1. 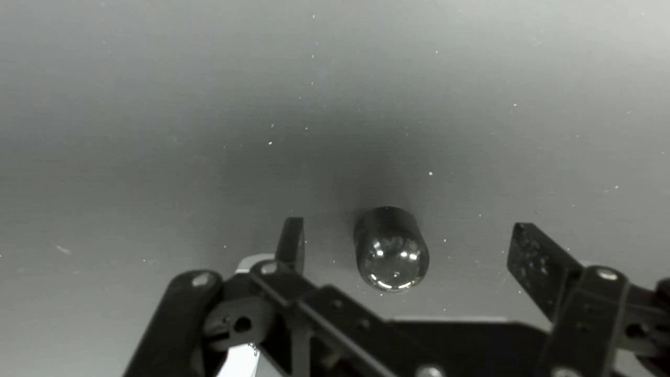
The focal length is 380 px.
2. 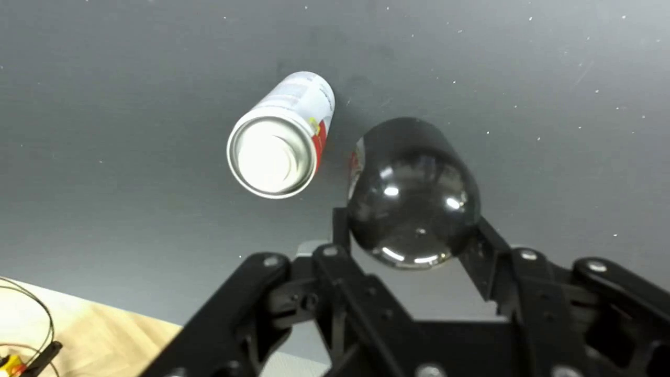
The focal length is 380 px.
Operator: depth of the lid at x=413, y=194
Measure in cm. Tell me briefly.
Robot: 13.6 cm, roughly.
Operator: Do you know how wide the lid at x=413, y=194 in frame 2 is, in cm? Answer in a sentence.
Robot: I'd estimate 4.9 cm.
